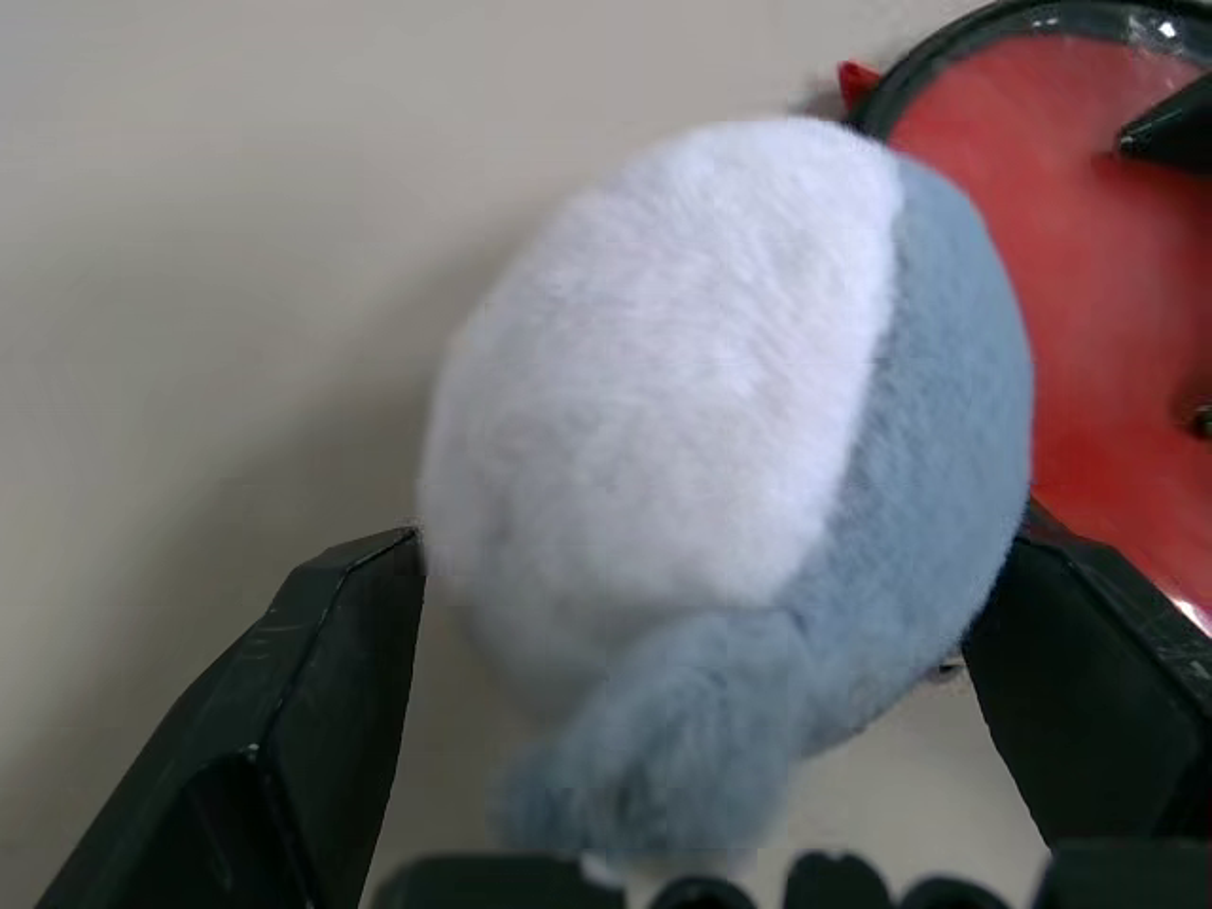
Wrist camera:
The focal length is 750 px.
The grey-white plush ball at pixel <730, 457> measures 0.065 metres across.
